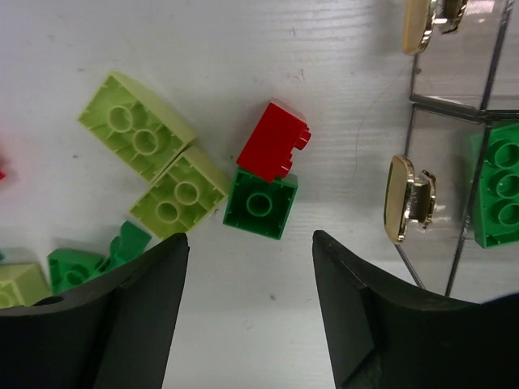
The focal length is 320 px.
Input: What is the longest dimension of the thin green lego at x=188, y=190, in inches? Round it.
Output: 2 in, roughly.
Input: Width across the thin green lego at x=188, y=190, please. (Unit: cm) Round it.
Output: About 3 cm.
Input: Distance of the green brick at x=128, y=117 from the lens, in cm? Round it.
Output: 16 cm or so.
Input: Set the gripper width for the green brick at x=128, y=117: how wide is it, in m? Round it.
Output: Roughly 0.05 m.
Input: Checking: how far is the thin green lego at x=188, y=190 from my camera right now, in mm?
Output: Close to 167 mm.
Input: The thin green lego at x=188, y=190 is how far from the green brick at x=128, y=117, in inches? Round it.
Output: About 2 in, straight-line.
